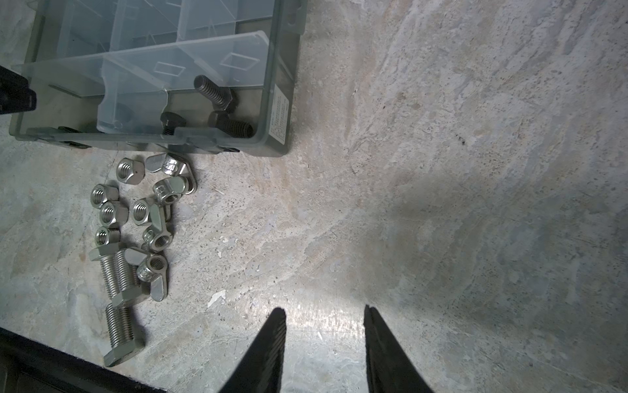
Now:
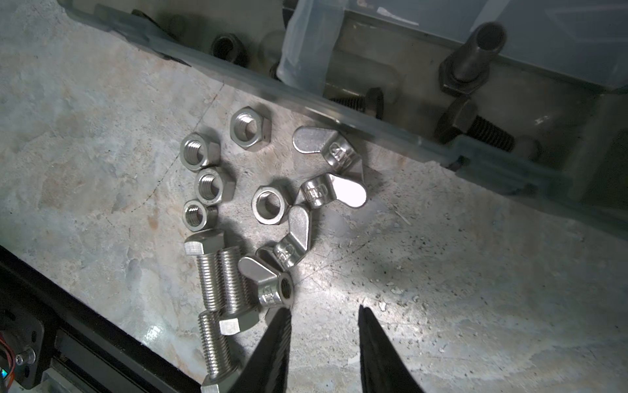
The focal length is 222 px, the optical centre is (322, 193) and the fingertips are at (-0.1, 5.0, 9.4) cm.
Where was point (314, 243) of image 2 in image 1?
[176, 229]
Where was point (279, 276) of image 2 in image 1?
[151, 256]
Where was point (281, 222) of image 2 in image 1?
[148, 220]
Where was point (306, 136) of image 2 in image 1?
[151, 161]
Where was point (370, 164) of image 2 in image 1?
[197, 167]
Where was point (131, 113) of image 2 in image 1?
[68, 189]
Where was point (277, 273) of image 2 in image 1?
[149, 254]
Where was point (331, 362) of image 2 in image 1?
[197, 311]
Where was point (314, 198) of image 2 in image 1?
[159, 195]
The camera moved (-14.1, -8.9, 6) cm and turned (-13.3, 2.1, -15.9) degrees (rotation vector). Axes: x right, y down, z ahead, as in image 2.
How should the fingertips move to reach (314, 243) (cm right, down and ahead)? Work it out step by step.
Same point in image 1: (176, 229)
Lens distortion: small
Without the rotation = (176, 229) rotated by (13.3, -2.1, 15.9) degrees = (165, 134)
Shift in x = 165 - 314 = -149 px
Pixels from centre = 165 - 322 = -157 px
Depth = (focal length · move right - pixels from centre · move ahead) / shift = (222 · (-14.1) - (-157) · 6) / (-149) = (-3130.2 - (-942)) / (-149) = -2188.2 / (-149) = 14.7 cm
Right of the camera ≈ -0.5 cm
Down from the camera ≈ 3.1 cm
From the fingertips = (right, down, depth) - fingertips = (-0.5, 3.1, 14.7) - (-0.1, 5.0, 9.4) = (-0.4, -1.9, 5.3) cm
Would closing now pinch that exact spot? no
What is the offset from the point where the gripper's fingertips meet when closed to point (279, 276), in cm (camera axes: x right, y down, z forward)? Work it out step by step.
Same point in image 1: (151, 256)
Lens distortion: small
Without the rotation = (151, 256) rotated by (13.3, -2.1, 15.9) degrees = (136, 154)
Shift in x = 136 - 279 = -143 px
Pixels from centre = 136 - 322 = -186 px
Depth = (focal length · move right - pixels from centre · move ahead) / shift = (222 · (-14.1) - (-186) · 6) / (-143) = (-3130.2 - (-1116)) / (-143) = -2014.2 / (-143) = 14.1 cm
Right of the camera ≈ -2.7 cm
Down from the camera ≈ 5.0 cm
From the fingertips = (right, down, depth) - fingertips = (-2.7, 5.0, 14.1) - (-0.1, 5.0, 9.4) = (-2.6, 0.0, 4.7) cm
Would closing now pinch that exact spot? no
